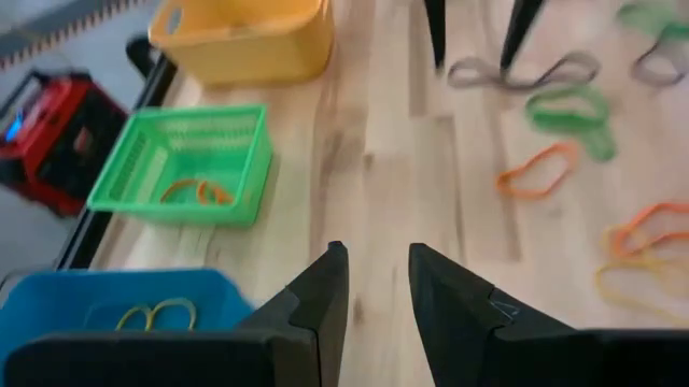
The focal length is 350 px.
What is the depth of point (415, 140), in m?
0.345
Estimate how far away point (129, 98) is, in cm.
184.3
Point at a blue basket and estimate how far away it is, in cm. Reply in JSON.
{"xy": [60, 301], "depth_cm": 29.1}
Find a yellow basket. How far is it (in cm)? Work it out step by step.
Position in the image: (235, 41)
Opposite edges: (152, 42), (332, 42)
Apparent size = 332 − 152 = 180 px
True size ≈ 19.7 cm
Depth = focal length × true size ÷ apparent size = 350 × 19.7 ÷ 180 = 38.3 cm
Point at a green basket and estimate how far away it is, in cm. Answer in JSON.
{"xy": [199, 143], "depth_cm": 38.0}
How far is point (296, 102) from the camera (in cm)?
40.2
